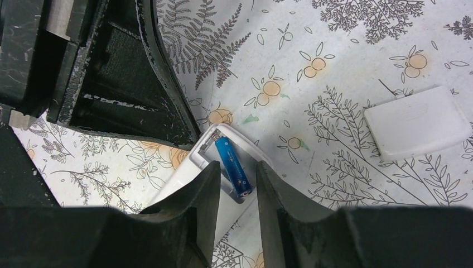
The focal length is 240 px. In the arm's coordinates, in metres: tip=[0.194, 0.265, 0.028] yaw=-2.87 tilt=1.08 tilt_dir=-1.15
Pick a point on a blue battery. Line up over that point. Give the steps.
Blue battery: pixel (237, 177)
Where the gripper would land: (240, 167)
Offset right in the picture ≈ -0.002 m
Offset up in the picture ≈ -0.006 m
Picture right, in the arm's axes = (cos(yaw), sin(yaw)) = (cos(-2.87), sin(-2.87)) = (-0.963, -0.268)
Picture up, in the arm's axes = (-sin(yaw), cos(yaw)) = (0.268, -0.963)
Move = offset right · picture right + offset up · picture up = -0.002 · (-0.963, -0.268) + (-0.006) · (0.268, -0.963) = (0.000, 0.006) m
Goal = tip + move = (0.194, 0.265) + (0.000, 0.006) = (0.194, 0.271) m
Distance to move = √(0.000² + 0.006²) = 0.006 m
Lined up before moving (within 0.02 m)? 0.006 < 0.02, so yes
